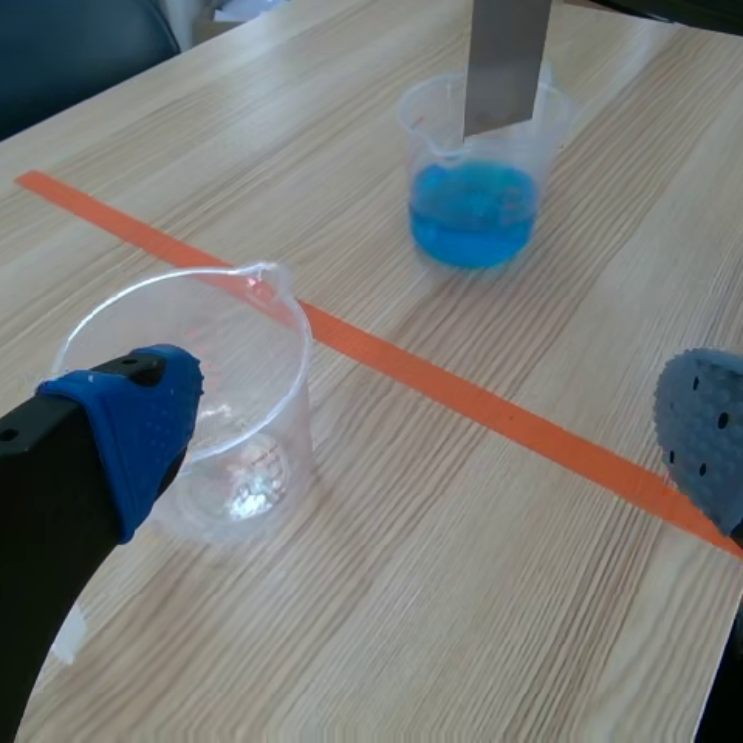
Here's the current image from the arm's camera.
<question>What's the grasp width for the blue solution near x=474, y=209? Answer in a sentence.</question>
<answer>From the image, the width of the blue solution near x=474, y=209 is estimated at 7.2cm.</answer>
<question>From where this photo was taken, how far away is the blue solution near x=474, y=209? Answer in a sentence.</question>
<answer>The distance from the camera to the blue solution near x=474, y=209 is 33.7cm.</answer>
